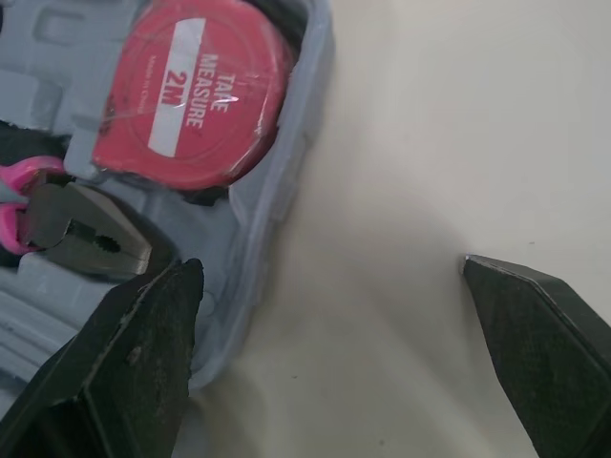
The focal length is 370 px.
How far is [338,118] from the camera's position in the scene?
11.1 centimetres

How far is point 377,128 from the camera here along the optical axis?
0.109 meters

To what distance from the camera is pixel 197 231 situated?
0.365 feet

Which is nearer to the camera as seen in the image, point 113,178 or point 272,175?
point 272,175

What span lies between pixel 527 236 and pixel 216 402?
0.100m

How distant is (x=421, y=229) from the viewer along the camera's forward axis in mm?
103

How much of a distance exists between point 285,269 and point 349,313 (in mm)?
22

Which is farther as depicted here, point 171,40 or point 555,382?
point 171,40

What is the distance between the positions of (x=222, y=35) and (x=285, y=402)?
101 millimetres

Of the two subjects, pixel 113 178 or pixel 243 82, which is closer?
pixel 243 82

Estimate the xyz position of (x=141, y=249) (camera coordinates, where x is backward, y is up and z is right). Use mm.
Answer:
(-105, -6, -47)

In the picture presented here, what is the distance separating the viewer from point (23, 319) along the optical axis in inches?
4.65

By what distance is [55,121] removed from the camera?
12.9 centimetres

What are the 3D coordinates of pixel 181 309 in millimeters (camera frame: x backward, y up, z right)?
(-82, -18, -28)

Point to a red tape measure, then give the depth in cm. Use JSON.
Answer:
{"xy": [190, 95], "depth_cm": 9.6}

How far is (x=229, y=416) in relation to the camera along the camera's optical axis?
110 mm

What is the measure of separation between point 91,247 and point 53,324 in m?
0.028

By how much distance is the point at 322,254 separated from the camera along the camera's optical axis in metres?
0.106
